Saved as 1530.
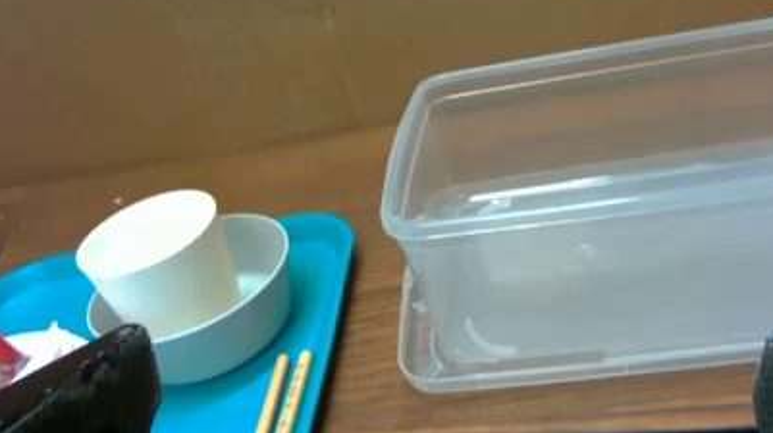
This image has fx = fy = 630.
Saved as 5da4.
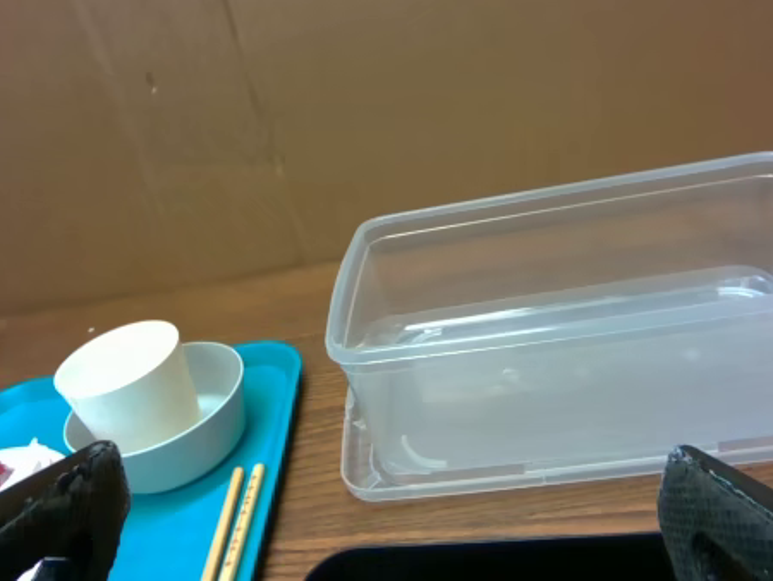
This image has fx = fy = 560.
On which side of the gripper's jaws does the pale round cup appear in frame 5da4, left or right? left
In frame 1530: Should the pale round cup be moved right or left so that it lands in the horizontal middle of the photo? right
